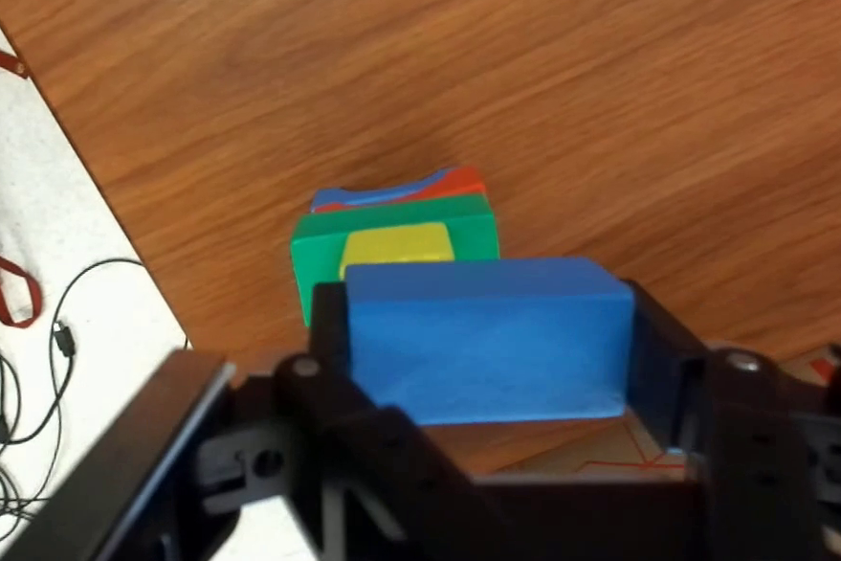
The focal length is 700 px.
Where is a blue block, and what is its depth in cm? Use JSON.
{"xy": [488, 339], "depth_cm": 14.8}
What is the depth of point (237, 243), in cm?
31.0
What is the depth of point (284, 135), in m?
0.294
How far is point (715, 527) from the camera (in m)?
0.076
